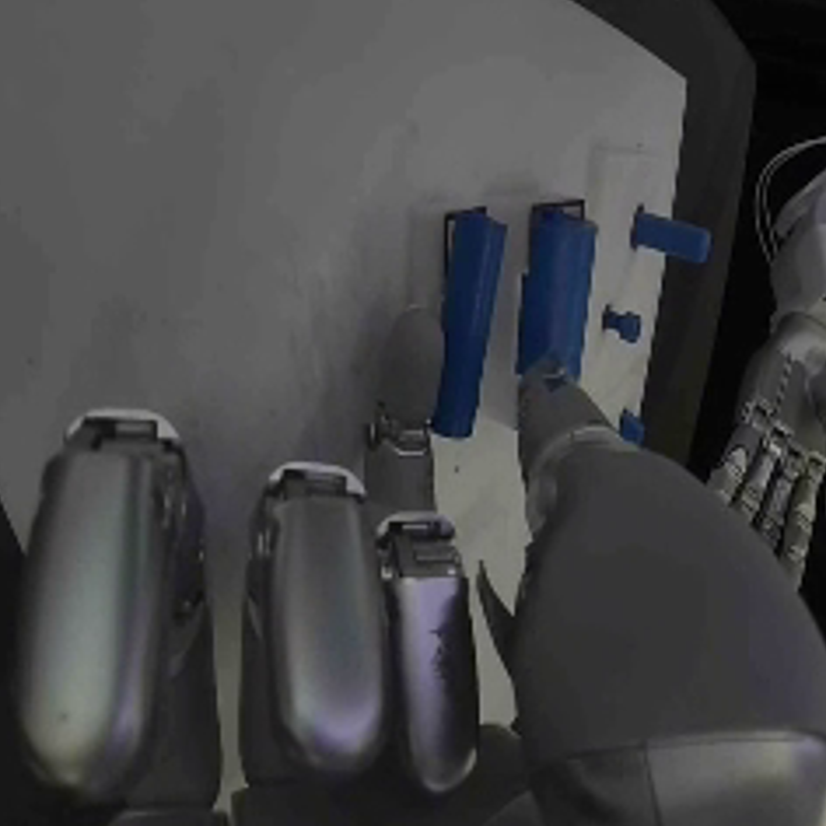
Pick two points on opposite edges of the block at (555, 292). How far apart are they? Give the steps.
Physical size ≈ 2.5 cm
Edge pixels: (521, 289), (591, 297)
Size in the image = √((591 - 521)² + (297 - 289)²) = 70 px
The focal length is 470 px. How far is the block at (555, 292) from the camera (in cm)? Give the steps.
Distance from the camera = focal length × physical size / size in the image = 470 × 2.5 / 70 = 16.8 cm
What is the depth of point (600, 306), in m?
0.25
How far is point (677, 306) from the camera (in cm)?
40.6
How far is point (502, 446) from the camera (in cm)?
20.6
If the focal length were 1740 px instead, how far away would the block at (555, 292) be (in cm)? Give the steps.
Distance from the camera = focal length × physical size / size in the image = 1740 × 2.5 / 70 = 62.1 cm
